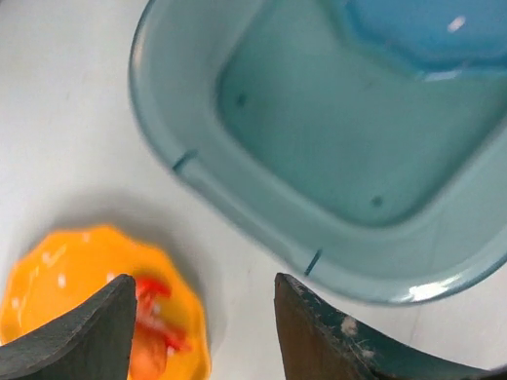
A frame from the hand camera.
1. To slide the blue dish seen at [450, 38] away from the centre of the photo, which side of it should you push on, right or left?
left
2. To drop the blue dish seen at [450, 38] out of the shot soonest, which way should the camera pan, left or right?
left
